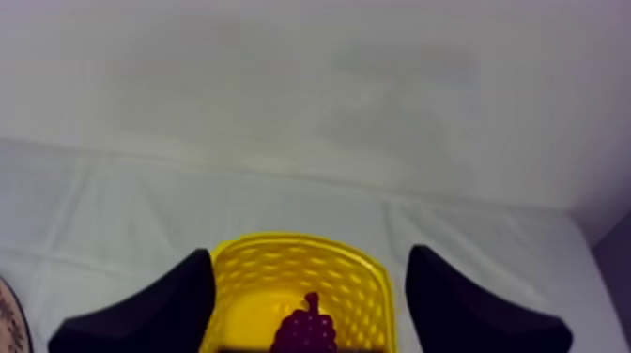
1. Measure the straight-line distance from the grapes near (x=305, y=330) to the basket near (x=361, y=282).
7.9cm
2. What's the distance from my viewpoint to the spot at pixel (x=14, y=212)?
37.3cm
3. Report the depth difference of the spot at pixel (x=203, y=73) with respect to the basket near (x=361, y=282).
5.9cm
